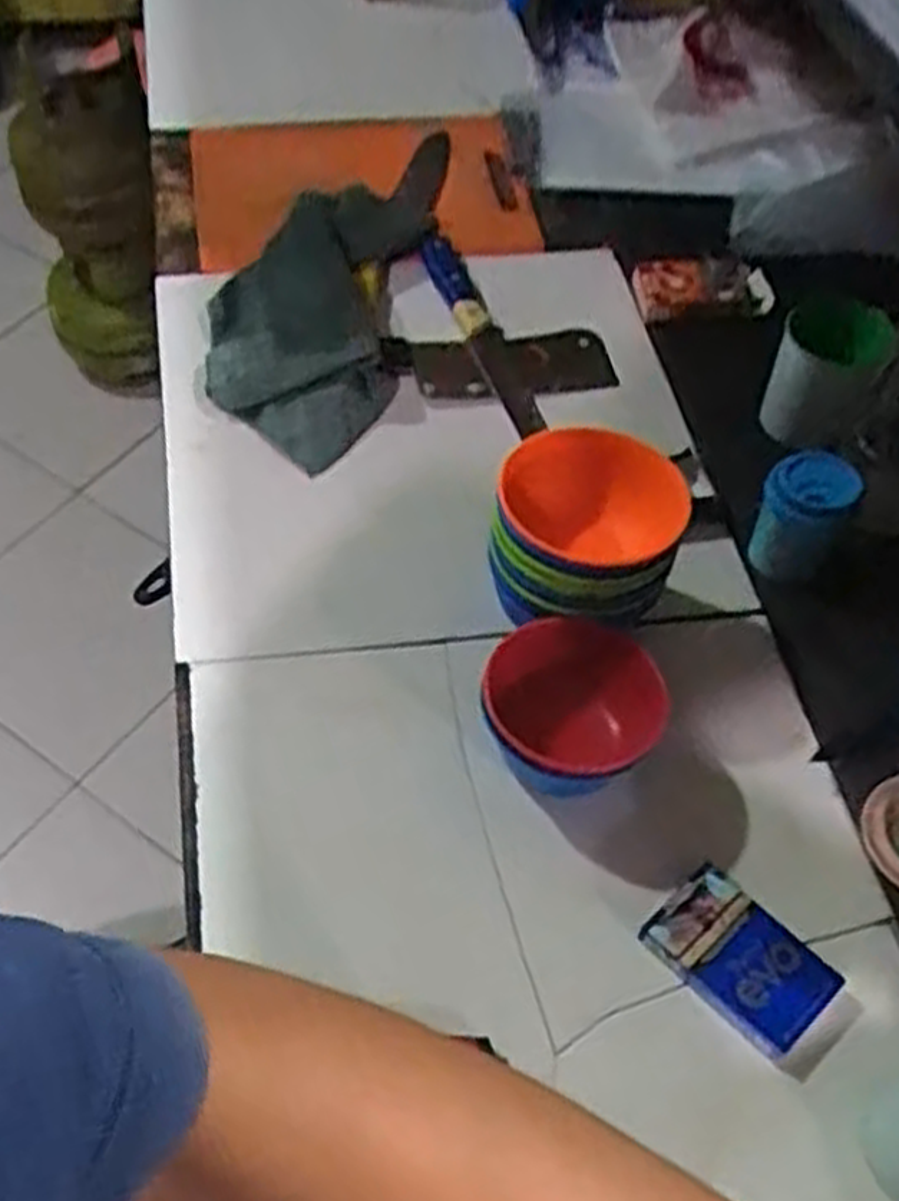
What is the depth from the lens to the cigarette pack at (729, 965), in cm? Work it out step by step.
Opposite edges: (665, 901), (828, 1046)
Physical size across the view ≈ 11.8 cm
Size in the image = √((828 − 665)² + (1046 − 901)²) = 218 px
Focal length ≈ 1090 px
Depth = focal length × physical size / size in the image = 1090 × 11.8 / 218 = 59.0 cm
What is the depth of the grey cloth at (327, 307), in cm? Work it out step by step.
Opposite edges: (448, 134), (213, 404)
Physical size across the view ≈ 29.2 cm
Size in the image = √((448 − 213)² + (404 − 134)²) = 358 px
Depth = focal length × physical size / size in the image = 1090 × 29.2 / 358 = 88.9 cm
